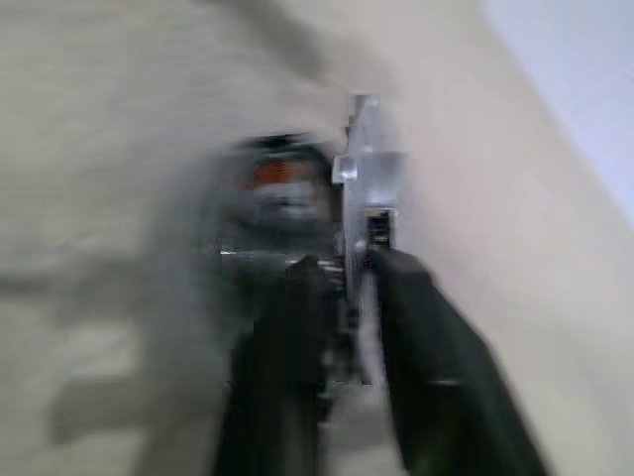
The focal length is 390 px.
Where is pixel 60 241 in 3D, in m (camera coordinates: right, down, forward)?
(-0.078, 0.001, 0.120)

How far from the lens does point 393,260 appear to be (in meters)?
0.085

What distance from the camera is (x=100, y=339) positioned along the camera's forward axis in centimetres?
11.3

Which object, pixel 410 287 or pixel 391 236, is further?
pixel 391 236

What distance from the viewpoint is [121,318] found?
0.119 m

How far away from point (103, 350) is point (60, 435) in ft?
0.075

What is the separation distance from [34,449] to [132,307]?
0.042 m

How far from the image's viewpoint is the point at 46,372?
0.338 feet

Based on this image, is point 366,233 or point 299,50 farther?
point 299,50

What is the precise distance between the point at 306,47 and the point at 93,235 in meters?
0.207

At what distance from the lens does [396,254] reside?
0.088 m

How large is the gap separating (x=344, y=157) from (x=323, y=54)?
0.679 feet

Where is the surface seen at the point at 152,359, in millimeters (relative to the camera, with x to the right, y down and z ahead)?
(-49, 37, 118)

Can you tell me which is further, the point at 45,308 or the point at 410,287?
the point at 45,308

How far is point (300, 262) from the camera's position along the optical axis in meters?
0.088

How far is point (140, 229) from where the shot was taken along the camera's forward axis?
13.5cm

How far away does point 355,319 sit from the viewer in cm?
9.8
